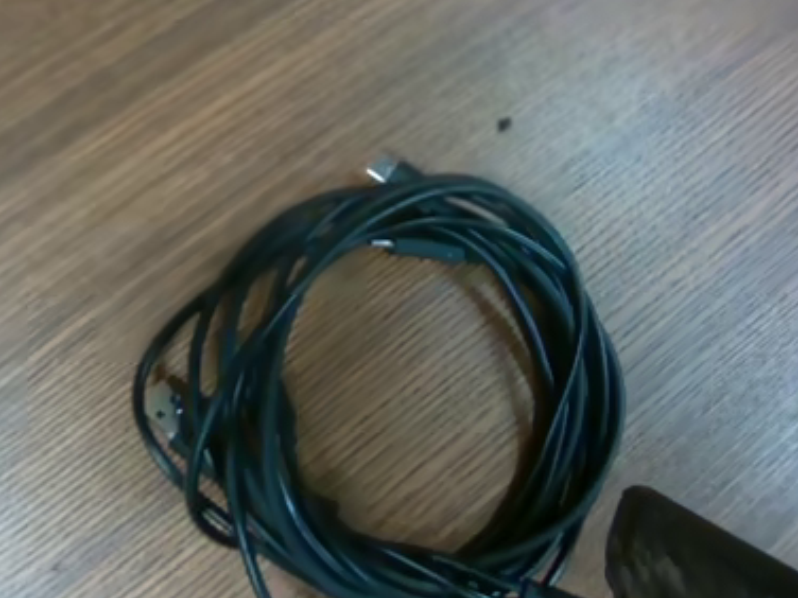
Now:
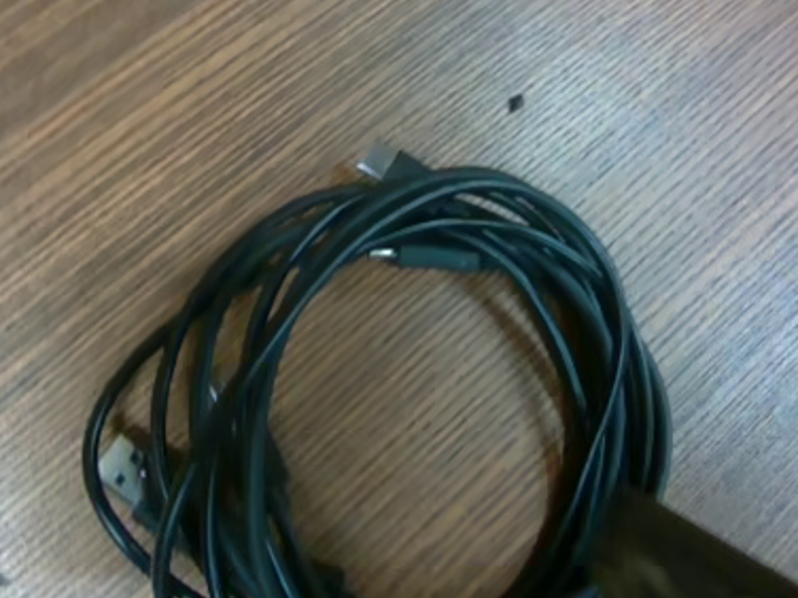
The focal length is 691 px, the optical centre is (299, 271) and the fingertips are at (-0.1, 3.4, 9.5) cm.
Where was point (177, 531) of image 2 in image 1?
[205, 460]
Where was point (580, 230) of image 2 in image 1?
[551, 235]
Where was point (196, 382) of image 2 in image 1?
[223, 343]
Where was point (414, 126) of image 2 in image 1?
[417, 140]
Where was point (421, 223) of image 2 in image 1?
[414, 220]
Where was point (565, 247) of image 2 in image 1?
[540, 247]
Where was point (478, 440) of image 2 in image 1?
[459, 405]
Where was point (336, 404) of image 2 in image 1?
[340, 367]
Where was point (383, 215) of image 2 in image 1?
[383, 210]
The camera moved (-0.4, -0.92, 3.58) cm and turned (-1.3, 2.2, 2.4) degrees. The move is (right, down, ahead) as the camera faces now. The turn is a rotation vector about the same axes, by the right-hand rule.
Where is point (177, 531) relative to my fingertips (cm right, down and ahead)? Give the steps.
Same point in image 1: (205, 460)
Lens distortion: small
Corrected for the turn = (205, 460) rotated by (1.3, -2.2, -2.4) degrees = (186, 449)
Disparity in y = 449 - 531 = -82 px
Pixels from centre = 449 - 271 = 178 px
Depth = (focal length * move down - pixels from centre * move ahead) / disparity = (691 * (-0.92) - 178 * 3.58) / (-82) = (-635.72 - 637.24) / (-82) = -1272.96 / (-82) = 15.5 cm
Right of the camera = (x - centre x) * depth / focal length = (177 - 299) * 15.5 / 691 = -2.7 cm
Down from the camera = (y - centre y) * depth / focal length = (531 - 271) * 15.5 / 691 = 5.8 cm
From the fingertips = (right, down, depth) - fingertips = (-2.7, 5.8, 15.5) - (-0.1, 3.4, 9.5) = (-2.6, 2.4, 6.0) cm
Between the fingers? no
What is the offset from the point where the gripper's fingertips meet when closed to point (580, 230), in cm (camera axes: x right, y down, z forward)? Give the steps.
Same point in image 1: (551, 235)
Lens distortion: small
Corrected for the turn = (551, 235) rotated by (1.3, -2.2, -2.4) degrees = (520, 210)
Disparity in x = 520 - 580 = -60 px
Pixels from centre = 520 - 299 = 221 px
Depth = (focal length * move right - pixels from centre * move ahead) / disparity = (691 * (-0.4) - 221 * 3.58) / (-60) = (-276.4 - 791.18) / (-60) = -1067.58 / (-60) = 17.8 cm
Right of the camera = (x - centre x) * depth / focal length = (580 - 299) * 17.8 / 691 = 7.2 cm
Down from the camera = (y - centre y) * depth / focal length = (230 - 271) * 17.8 / 691 = -1.1 cm
From the fingertips = (right, down, depth) - fingertips = (7.2, -1.1, 17.8) - (-0.1, 3.4, 9.5) = (7.3, -4.5, 8.3) cm
Between the fingers? no
